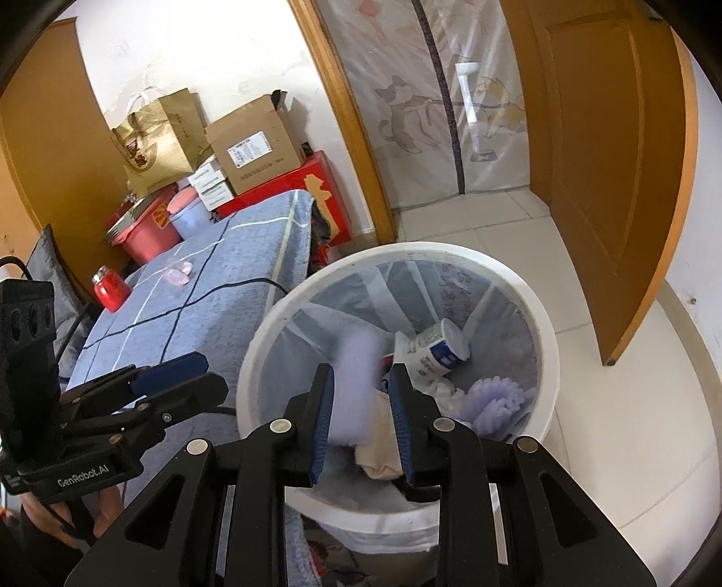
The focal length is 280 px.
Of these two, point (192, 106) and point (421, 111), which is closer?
point (192, 106)

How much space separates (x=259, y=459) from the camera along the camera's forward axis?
0.06m

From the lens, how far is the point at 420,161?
45.87 inches

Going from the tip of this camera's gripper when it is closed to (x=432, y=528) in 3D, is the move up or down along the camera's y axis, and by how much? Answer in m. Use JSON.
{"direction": "down", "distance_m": 0.078}

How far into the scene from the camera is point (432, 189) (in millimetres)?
1274

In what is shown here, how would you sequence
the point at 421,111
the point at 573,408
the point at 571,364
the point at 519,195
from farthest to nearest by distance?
the point at 519,195 > the point at 421,111 > the point at 571,364 > the point at 573,408

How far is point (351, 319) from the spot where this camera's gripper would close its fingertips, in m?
0.18

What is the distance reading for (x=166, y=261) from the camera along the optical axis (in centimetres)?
51.8

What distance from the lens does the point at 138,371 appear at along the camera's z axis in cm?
14.2

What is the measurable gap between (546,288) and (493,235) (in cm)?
34.9

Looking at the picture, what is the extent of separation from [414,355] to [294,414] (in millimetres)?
201

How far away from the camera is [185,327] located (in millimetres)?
299

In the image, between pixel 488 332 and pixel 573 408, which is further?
pixel 573 408

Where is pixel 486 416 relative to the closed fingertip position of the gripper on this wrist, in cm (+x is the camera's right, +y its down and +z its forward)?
(8.2, 3.7, 2.7)

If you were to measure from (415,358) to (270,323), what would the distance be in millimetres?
144

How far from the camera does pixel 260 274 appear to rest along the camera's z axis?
1.055 feet

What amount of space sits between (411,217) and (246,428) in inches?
49.74

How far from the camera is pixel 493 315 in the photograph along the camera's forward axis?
0.733 ft

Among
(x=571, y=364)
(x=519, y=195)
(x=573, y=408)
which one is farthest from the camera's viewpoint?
(x=519, y=195)

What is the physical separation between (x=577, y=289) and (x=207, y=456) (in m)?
1.02

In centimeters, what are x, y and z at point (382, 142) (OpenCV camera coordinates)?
(10.7, -72.5, 110.2)

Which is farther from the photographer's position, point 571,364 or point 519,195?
point 519,195

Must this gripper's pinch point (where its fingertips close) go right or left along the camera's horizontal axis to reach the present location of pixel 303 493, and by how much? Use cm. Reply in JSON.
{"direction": "left", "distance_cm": 3.4}

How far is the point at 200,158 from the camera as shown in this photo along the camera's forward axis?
0.74 m

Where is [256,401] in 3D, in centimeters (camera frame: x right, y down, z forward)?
(-8.2, 7.8, 20.3)

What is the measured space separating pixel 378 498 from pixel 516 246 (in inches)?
41.91

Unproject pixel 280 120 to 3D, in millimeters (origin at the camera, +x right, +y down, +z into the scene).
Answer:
(-231, -540, 666)
